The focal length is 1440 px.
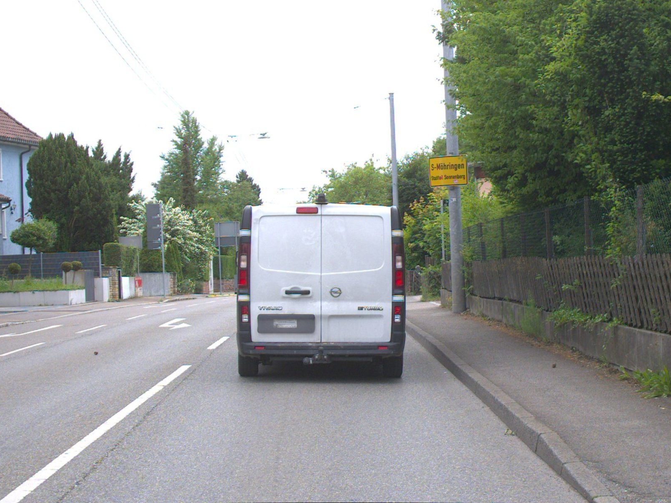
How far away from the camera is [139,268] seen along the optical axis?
207 ft

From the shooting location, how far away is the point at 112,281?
189 ft

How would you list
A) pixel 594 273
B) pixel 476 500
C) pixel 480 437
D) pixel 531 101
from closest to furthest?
pixel 476 500 → pixel 480 437 → pixel 594 273 → pixel 531 101

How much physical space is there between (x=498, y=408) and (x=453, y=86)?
8868mm

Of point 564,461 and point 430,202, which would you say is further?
point 430,202

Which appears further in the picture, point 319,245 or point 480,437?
point 319,245

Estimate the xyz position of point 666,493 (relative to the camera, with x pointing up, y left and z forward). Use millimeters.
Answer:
(-1389, -1915, 8313)

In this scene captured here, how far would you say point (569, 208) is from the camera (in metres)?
20.1

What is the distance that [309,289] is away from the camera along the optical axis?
48.8ft

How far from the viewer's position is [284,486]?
8.96 metres

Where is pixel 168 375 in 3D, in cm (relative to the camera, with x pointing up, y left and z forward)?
(-142, 192, 1658)

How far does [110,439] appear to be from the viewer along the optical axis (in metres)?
11.0

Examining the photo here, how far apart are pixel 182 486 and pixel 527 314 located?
13.3 m

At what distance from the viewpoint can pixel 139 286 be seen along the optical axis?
205 ft

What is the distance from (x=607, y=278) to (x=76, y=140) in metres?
51.6

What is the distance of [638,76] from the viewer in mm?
15024

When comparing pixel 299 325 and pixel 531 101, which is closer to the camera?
pixel 299 325

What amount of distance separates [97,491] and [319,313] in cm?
640

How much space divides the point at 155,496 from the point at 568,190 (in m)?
12.8

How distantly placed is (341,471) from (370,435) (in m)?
1.88

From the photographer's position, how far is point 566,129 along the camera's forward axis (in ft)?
56.7

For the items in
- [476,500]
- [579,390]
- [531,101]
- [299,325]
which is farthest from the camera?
[531,101]

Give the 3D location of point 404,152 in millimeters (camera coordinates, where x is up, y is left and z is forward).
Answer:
(4198, -2932, 61508)
